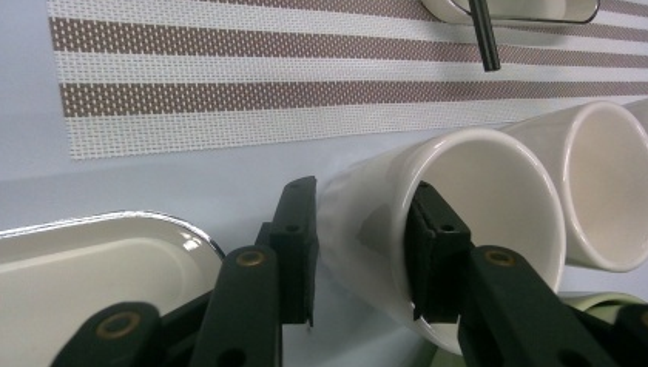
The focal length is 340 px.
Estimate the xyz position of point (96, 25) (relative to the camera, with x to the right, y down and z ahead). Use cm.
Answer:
(-8.0, -5.6, 11.7)

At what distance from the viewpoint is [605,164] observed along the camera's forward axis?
14.5 cm

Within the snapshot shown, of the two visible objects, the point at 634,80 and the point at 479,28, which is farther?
the point at 634,80

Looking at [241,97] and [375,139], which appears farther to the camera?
[375,139]

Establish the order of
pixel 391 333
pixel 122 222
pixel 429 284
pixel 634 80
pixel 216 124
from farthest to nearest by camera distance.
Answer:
pixel 634 80 > pixel 391 333 > pixel 216 124 > pixel 122 222 > pixel 429 284

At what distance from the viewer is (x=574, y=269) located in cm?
22.1

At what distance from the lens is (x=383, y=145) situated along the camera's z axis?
6.42 inches

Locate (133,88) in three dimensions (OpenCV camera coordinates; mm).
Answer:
(-69, -34, 120)

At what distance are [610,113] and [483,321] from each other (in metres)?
0.115

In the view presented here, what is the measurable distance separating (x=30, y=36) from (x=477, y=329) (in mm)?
155

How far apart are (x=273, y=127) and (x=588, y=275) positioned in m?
0.237

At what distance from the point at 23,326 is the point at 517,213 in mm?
160

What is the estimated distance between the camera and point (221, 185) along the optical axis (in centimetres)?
13.0

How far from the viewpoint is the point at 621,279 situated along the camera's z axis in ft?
0.798

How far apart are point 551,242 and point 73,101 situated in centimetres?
16.6

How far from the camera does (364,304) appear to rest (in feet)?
0.498

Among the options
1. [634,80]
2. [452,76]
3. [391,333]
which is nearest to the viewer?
[391,333]

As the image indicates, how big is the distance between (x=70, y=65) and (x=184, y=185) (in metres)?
0.055

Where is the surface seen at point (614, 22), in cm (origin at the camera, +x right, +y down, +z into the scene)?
(23.4, -13.0, 26.8)

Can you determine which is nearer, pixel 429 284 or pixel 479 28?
pixel 429 284

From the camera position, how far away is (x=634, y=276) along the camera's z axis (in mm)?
251

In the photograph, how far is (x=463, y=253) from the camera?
2.87 inches

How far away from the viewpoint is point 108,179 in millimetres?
115
